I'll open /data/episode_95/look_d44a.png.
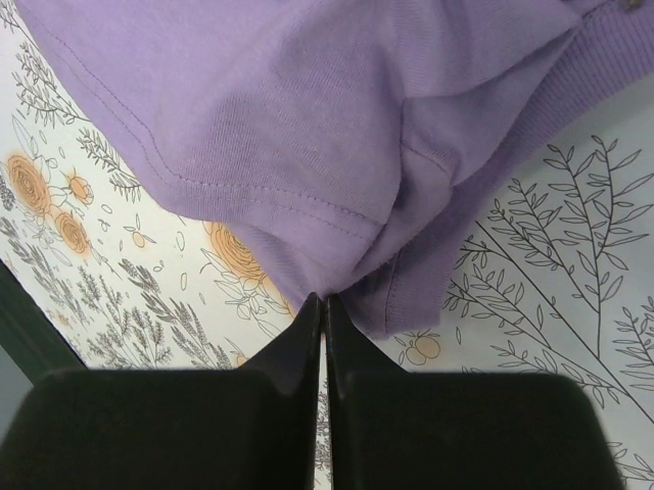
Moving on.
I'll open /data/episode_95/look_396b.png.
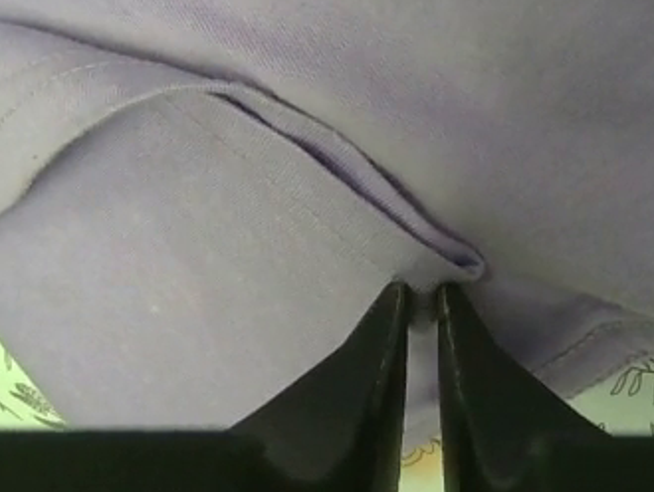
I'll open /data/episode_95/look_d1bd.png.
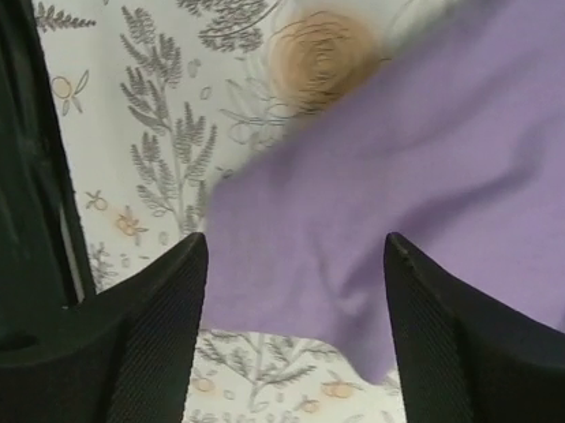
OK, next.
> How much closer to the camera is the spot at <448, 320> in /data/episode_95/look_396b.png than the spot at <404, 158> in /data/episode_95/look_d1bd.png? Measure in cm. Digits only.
8.6
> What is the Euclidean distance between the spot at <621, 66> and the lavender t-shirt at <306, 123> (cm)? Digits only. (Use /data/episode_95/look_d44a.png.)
7.3
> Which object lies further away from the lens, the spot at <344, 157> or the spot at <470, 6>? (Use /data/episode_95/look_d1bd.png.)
spot at <344, 157>
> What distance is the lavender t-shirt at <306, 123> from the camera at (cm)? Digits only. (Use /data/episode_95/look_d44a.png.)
10.0
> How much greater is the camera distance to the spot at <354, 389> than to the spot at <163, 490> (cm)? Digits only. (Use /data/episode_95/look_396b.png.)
5.8
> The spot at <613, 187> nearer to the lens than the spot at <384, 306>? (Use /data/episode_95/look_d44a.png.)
Yes.
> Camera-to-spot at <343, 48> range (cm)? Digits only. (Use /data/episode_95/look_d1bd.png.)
19.2
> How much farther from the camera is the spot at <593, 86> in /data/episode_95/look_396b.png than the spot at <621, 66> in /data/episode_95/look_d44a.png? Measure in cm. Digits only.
2.1
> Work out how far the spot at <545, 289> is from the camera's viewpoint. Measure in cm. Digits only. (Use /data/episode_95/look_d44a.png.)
12.6
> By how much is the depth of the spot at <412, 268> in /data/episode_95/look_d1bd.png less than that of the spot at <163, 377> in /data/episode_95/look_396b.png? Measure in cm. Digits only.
8.1
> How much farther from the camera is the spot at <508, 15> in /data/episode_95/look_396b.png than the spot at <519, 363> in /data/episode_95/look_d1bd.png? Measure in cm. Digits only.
4.9
